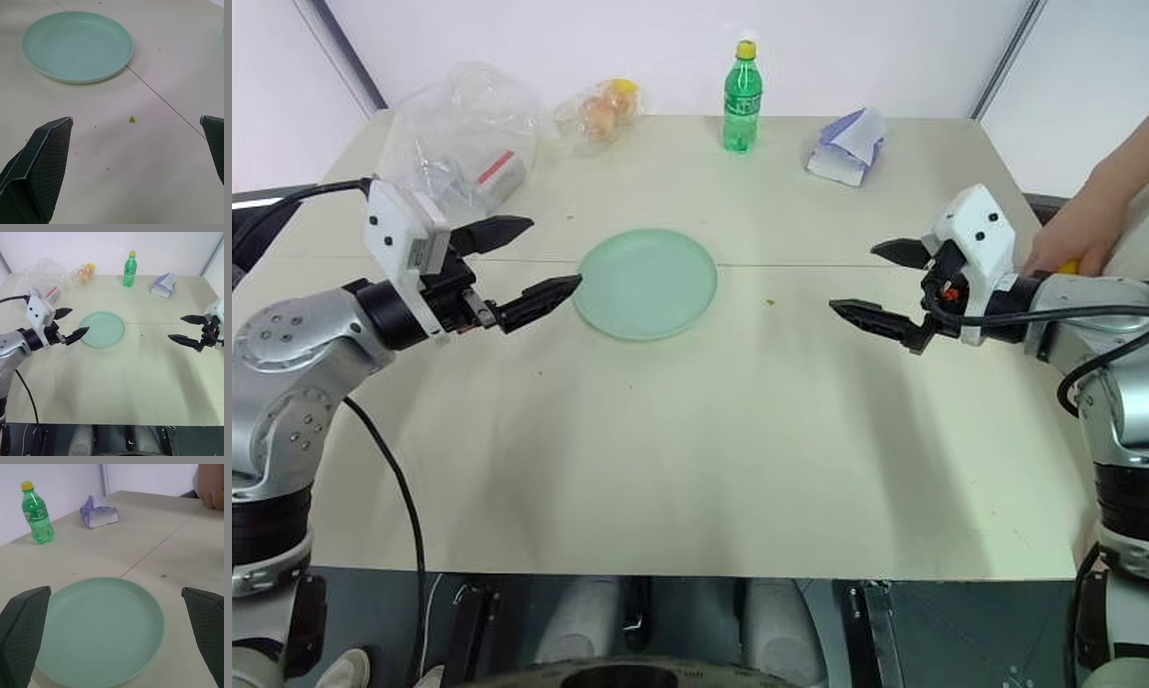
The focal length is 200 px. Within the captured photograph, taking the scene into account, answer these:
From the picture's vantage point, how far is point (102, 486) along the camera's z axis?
2.744 ft

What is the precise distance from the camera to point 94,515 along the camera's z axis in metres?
0.570

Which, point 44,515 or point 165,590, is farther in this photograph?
point 44,515

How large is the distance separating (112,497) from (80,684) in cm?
79.0

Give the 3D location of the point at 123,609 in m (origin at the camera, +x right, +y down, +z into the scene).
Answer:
(0.019, 0.054, 0.318)

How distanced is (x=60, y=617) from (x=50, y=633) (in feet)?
0.104

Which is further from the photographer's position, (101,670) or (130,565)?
(130,565)

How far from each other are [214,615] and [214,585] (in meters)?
0.303

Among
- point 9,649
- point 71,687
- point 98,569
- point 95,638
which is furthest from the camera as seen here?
point 98,569

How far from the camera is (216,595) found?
85 millimetres

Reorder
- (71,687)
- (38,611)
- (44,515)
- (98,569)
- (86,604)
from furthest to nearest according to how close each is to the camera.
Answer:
(44,515), (98,569), (86,604), (71,687), (38,611)

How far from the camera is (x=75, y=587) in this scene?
0.359 m

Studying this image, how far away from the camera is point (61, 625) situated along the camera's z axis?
301 mm

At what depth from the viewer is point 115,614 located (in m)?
0.311

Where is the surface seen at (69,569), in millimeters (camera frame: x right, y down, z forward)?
(-95, -14, 429)

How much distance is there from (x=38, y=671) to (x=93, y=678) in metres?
0.073

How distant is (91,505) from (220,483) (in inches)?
14.61

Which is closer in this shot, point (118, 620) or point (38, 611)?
point (38, 611)

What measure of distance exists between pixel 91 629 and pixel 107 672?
0.238 feet

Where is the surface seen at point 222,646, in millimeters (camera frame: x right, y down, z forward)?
(41, 26, 74)

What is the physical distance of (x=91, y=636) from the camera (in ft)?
0.921

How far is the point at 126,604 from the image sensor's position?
326 millimetres

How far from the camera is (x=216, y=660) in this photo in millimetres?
77
